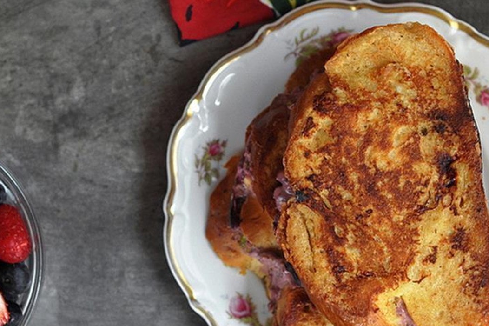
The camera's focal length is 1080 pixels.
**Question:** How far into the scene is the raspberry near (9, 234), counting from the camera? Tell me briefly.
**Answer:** Somewhere near 486 millimetres.

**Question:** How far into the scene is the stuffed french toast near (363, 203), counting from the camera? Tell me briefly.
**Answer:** Somewhere near 479 millimetres.

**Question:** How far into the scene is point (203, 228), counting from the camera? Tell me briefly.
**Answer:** Somewhere near 523 millimetres.

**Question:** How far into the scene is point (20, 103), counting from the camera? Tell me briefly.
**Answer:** Somewhere near 535 millimetres.

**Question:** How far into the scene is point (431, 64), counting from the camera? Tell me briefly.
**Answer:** Somewhere near 476 millimetres.

